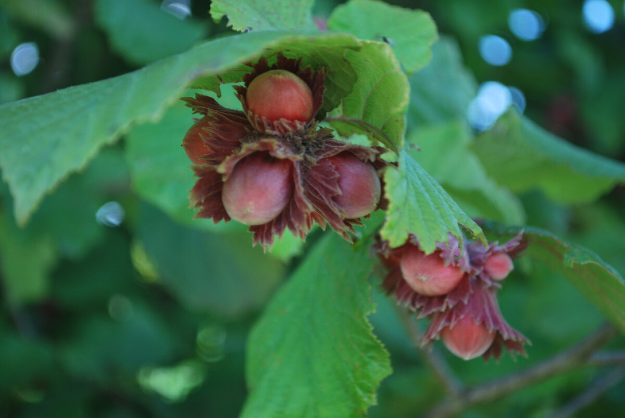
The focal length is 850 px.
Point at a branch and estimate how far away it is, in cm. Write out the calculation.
Pixel: (525, 376)
Edge pixels: (427, 417), (616, 331)
Apparent size = sqrt((616 - 427)^2 + (417 - 331)^2) = 208 px
Real size: about 8.0 cm
Depth = focal length * real size / apparent size = 850 * 8.0 / 208 = 32.7 cm
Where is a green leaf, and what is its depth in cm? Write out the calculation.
Pixel: (318, 341)
Edge pixels: (293, 416), (348, 245)
Apparent size = sqrt((348 - 293)^2 + (416 - 245)^2) = 180 px
Real size: about 5.4 cm
Depth = focal length * real size / apparent size = 850 * 5.4 / 180 = 25.5 cm
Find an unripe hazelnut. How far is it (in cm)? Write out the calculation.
Pixel: (257, 189)
Edge pixels: (231, 217), (285, 159)
Apparent size = sqrt((285 - 231)^2 + (217 - 159)^2) = 79 px
Real size: about 1.8 cm
Depth = focal length * real size / apparent size = 850 * 1.8 / 79 = 19.4 cm
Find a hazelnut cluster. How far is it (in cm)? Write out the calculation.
Pixel: (280, 157)
Edge pixels: (184, 99), (379, 208)
Apparent size = sqrt((379 - 184)^2 + (208 - 99)^2) = 223 px
Real size: about 5.1 cm
Depth = focal length * real size / apparent size = 850 * 5.1 / 223 = 19.4 cm
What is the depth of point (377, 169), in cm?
20.2
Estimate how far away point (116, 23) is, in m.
0.427
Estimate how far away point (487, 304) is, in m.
0.222
